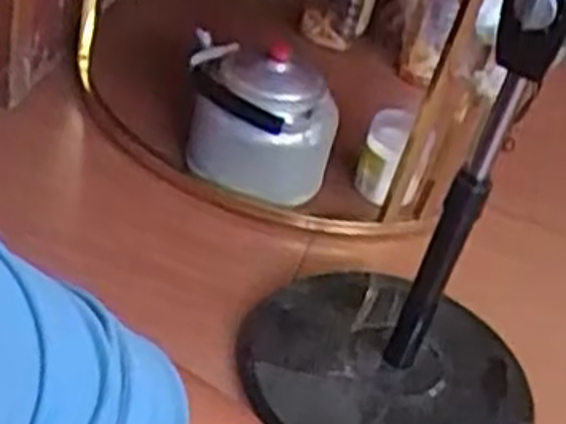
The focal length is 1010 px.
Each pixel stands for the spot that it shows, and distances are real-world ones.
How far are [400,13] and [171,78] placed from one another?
44.3 centimetres

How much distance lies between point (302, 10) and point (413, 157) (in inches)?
11.78

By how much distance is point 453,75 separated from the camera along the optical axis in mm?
1481

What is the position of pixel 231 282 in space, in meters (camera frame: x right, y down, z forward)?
(-0.071, 0.099, 1.395)

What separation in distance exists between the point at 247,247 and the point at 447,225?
0.345 m

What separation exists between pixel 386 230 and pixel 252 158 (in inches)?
9.46

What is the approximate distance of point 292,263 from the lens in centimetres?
135.6

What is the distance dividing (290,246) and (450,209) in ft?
1.072

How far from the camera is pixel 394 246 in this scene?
1.477m

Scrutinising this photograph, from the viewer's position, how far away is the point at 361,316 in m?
1.335

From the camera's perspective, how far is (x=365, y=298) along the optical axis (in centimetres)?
133.2

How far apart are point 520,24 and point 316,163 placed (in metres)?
0.506

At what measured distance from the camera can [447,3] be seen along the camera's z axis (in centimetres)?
155.0

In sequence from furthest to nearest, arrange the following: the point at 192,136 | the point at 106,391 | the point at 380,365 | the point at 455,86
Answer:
1. the point at 455,86
2. the point at 192,136
3. the point at 380,365
4. the point at 106,391

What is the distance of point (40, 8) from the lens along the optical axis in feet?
4.574

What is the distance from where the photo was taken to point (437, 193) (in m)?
1.637

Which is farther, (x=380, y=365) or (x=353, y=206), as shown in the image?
(x=353, y=206)

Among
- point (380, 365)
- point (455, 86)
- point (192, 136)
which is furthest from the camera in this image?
point (455, 86)

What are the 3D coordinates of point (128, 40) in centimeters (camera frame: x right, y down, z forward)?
(-21.4, -23.6, 140.4)

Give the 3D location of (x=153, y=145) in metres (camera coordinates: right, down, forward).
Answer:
(-0.179, -0.091, 1.402)

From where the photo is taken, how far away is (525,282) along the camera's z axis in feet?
4.483

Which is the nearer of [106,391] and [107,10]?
[106,391]

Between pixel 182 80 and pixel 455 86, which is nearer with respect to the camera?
pixel 182 80
